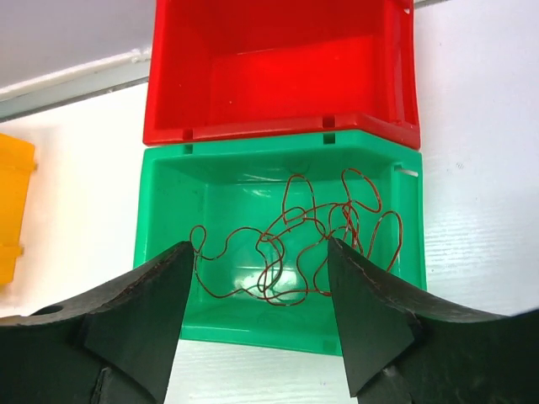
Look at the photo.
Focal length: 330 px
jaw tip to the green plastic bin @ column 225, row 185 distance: 14.2 cm
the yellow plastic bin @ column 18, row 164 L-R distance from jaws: Left by 24.8 cm
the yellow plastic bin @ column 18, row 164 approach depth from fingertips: 16.3 cm
